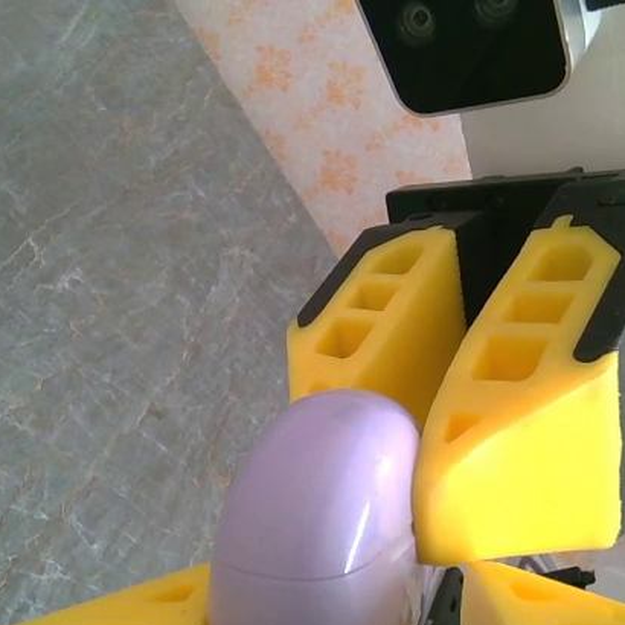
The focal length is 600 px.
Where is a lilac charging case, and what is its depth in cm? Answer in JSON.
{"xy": [314, 593], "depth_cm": 7.1}
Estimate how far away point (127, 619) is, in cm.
6.9
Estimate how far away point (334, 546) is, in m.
0.072
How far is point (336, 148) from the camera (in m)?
0.705
